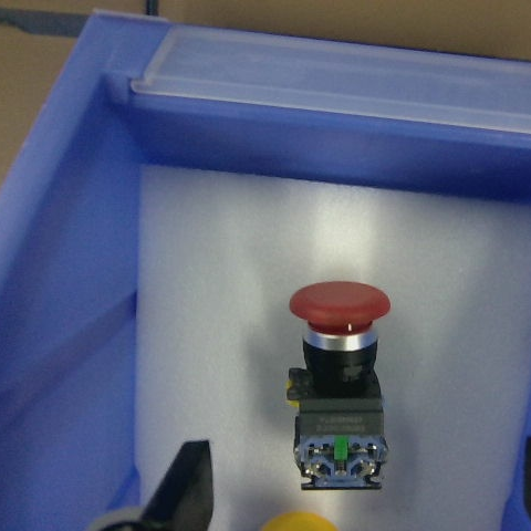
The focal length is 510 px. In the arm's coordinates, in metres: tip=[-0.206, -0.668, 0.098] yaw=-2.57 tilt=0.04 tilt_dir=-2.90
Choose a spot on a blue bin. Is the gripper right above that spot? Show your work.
Blue bin: pixel (53, 251)
Where the gripper would land: (357, 414)
Error right in the picture ≈ -0.089 m
Error up in the picture ≈ 0.065 m
Picture right, in the arm's axes = (cos(yaw), sin(yaw)) = (cos(-2.57), sin(-2.57)) = (-0.841, -0.541)
Picture up, in the arm's axes = (-sin(yaw), cos(yaw)) = (0.541, -0.841)
Move = error right × picture right + error up × picture up = -0.089 × (-0.841, -0.541) + 0.065 × (0.541, -0.841) = (0.110, -0.007) m
Goal = tip + move = (-0.206, -0.668) + (0.110, -0.007) = (-0.096, -0.675) m
Length of the move = √(0.110² + (-0.007)²) = 0.110 m
Lined up (within 0.02 m)? 0.110 ≥ 0.02, so no
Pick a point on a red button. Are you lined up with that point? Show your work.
Red button: pixel (341, 309)
Where the gripper would land: (357, 414)
Error right in the picture ≈ -0.005 m
Error up in the picture ≈ 0.039 m
Picture right, in the arm's axes = (cos(yaw), sin(yaw)) = (cos(-2.57), sin(-2.57)) = (-0.841, -0.541)
Picture up, in the arm's axes = (-sin(yaw), cos(yaw)) = (0.541, -0.841)
Move = error right × picture right + error up × picture up = -0.005 × (-0.841, -0.541) + 0.039 × (0.541, -0.841) = (0.025, -0.030) m
Goal = tip + move = (-0.206, -0.668) + (0.025, -0.030) = (-0.181, -0.698) m
Length of the move = √(0.025² + (-0.030)²) = 0.039 m
Lined up (within 0.02 m)? 0.039 ≥ 0.02, so no
